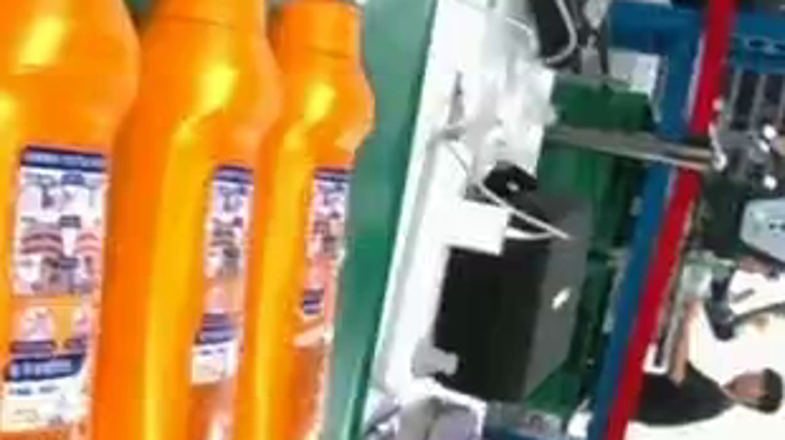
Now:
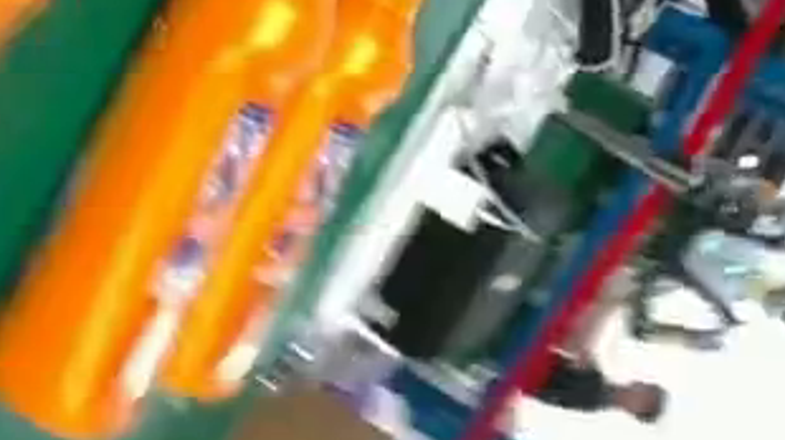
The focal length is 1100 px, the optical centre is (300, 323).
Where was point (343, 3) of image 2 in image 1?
[280, 53]
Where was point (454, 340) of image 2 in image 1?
[532, 373]
